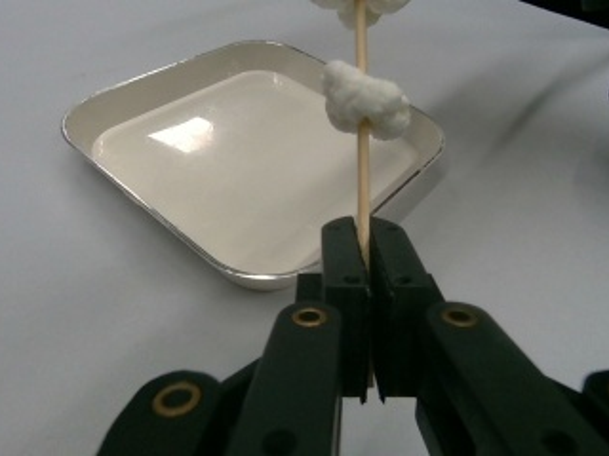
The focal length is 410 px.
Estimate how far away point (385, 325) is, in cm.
7.9
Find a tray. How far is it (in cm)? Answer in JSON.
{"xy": [210, 137], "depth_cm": 22.2}
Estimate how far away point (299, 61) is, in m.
0.27
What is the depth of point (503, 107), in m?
0.29
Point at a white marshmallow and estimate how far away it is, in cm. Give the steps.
Position in the image: (364, 97)
Edge pixels: (355, 131), (372, 79)
Span in pixels = √((372 - 355)² + (131 - 79)²) = 55 px
True span ≈ 1.5 cm
Depth = focal length × true span / span in pixels = 410 × 1.5 / 55 = 11.2 cm
